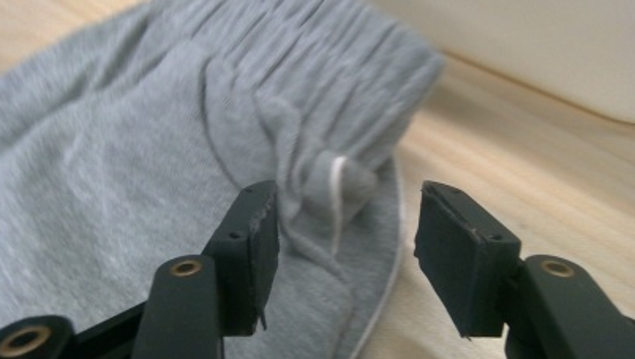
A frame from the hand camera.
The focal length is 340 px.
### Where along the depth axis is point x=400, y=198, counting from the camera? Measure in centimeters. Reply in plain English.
From the lens, point x=400, y=198 is about 12.7 cm away.

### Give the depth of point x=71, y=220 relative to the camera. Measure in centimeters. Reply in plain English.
The range from the camera to point x=71, y=220 is 13.4 cm.

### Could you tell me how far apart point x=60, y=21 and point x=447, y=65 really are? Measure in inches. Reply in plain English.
distance from point x=60, y=21 to point x=447, y=65 is roughly 8.8 in

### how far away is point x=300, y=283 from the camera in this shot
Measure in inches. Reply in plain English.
The depth of point x=300, y=283 is 4.3 in.

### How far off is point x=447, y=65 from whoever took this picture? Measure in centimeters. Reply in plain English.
From where the picture was taken, point x=447, y=65 is about 16.7 cm away.

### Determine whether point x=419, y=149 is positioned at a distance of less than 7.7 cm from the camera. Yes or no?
No.

